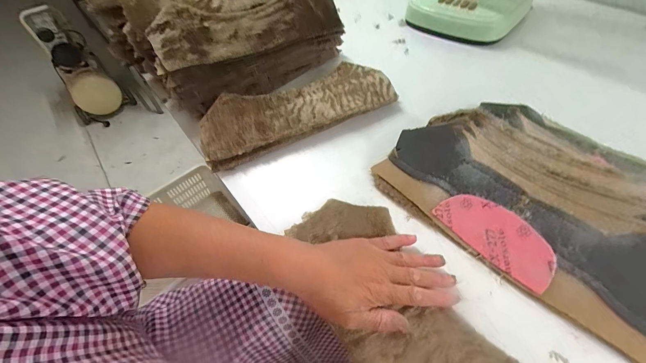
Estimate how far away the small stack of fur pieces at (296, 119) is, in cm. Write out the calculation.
Edge pixels: (199, 146), (382, 72)
True size ~ 35.1 cm
Size in pixels = sqrt((382 - 199)**2 + (146 - 72)**2) = 197 px
Focal length ~ 280 px
Depth = focal length * true size / size in pixels = 280 * 35.1 / 197 = 49.9 cm
